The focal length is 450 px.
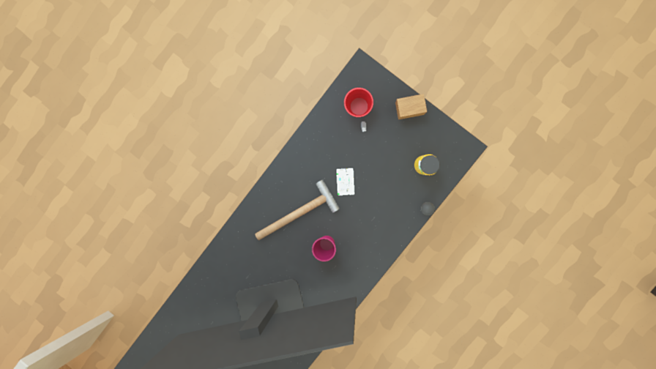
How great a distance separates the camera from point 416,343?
210.3 centimetres

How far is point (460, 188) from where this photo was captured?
6.759 feet

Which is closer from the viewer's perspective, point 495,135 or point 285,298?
point 285,298

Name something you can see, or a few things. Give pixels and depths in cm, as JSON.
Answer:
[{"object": "cup", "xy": [323, 248], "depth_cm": 150.9}, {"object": "block", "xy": [411, 106], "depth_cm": 139.5}, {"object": "jar", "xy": [427, 165], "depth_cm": 133.3}]

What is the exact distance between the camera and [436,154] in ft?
4.83

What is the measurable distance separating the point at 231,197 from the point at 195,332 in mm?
814

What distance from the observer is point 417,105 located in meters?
1.39

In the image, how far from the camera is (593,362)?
2041 millimetres

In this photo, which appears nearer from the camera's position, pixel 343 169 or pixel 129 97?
pixel 343 169

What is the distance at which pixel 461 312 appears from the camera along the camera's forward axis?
2.08 metres

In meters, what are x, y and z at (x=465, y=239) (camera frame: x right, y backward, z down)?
(0.625, -2.067, 0.252)

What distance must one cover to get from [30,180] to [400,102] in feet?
6.20

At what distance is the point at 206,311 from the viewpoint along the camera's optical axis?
155.5 cm

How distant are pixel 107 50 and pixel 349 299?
167.9 centimetres

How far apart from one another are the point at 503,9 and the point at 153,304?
2123 millimetres

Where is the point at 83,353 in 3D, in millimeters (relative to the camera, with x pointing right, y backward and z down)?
(-1204, -2240, 836)

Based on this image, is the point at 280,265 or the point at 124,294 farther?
the point at 124,294

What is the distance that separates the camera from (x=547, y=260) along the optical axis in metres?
2.04
